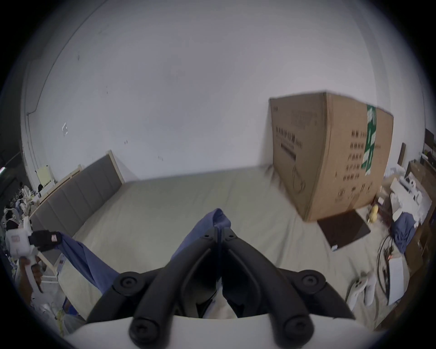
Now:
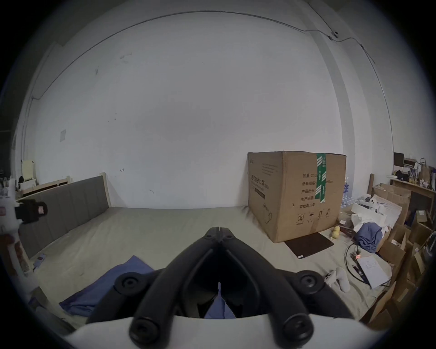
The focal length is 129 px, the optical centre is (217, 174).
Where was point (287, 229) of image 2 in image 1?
[323, 206]
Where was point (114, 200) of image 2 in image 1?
[125, 175]
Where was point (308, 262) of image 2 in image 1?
[342, 256]
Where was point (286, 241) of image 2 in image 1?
[319, 221]
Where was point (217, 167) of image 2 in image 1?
[233, 120]
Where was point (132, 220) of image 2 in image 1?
[142, 194]
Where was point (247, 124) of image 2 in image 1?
[265, 64]
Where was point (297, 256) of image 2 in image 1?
[331, 246]
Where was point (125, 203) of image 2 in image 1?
[137, 176]
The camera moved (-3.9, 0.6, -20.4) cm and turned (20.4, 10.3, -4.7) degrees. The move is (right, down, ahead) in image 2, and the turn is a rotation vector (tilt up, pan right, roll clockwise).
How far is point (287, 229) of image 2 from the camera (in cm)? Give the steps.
Match in image 1: (323, 206)
Lens distortion: too large to triangulate
Depth ≈ 59.5 cm
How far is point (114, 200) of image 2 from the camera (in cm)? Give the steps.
Match in image 1: (125, 175)
Lens distortion: too large to triangulate
Depth ≈ 111.1 cm
